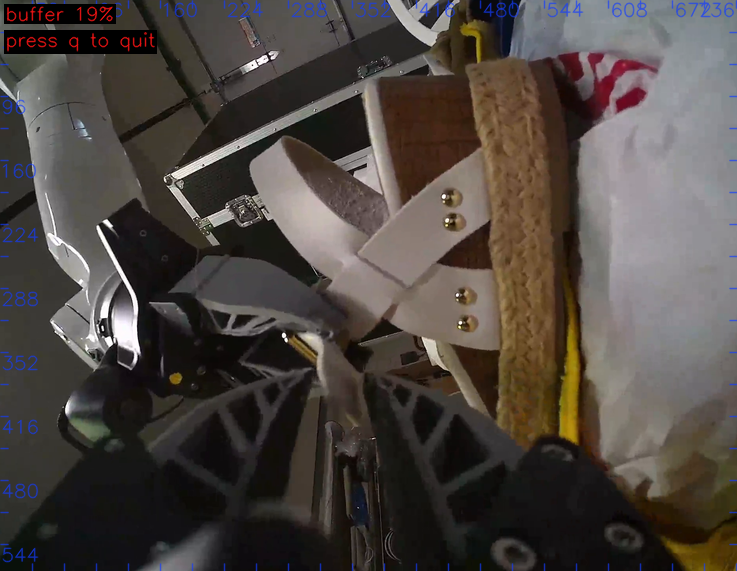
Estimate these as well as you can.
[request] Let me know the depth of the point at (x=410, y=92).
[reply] 12.0cm
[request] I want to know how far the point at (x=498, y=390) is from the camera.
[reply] 14.1cm
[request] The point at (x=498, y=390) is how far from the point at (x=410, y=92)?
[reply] 10.8cm
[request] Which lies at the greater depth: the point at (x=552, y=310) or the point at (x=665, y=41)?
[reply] The point at (x=552, y=310)
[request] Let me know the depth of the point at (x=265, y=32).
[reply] 257.3cm
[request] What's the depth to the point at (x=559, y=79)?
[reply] 12.2cm
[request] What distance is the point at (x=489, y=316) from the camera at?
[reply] 13.1cm
